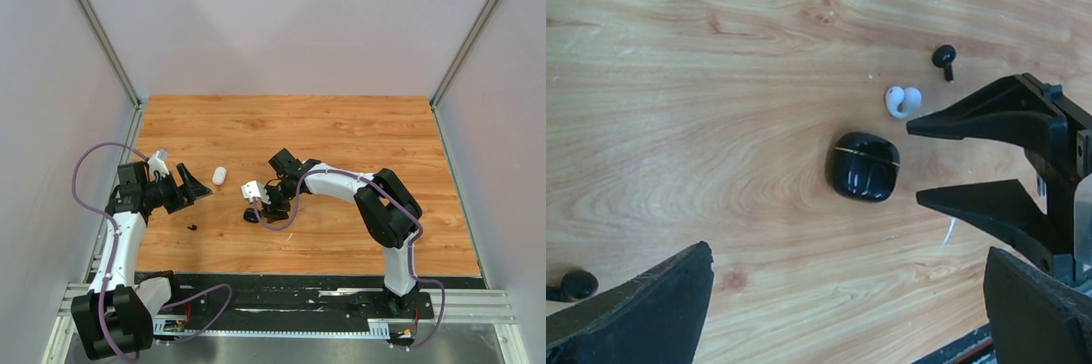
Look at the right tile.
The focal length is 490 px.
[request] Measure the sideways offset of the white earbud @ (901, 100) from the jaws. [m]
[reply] right by 0.037 m
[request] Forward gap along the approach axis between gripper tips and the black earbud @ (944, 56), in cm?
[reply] roughly 23.6 cm
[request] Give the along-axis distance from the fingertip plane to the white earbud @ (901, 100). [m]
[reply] roughly 0.189 m
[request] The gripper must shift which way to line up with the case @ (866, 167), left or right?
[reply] right
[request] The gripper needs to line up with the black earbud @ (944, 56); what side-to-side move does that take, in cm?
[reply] right by 7.2 cm
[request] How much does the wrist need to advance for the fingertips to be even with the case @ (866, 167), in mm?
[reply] roughly 131 mm
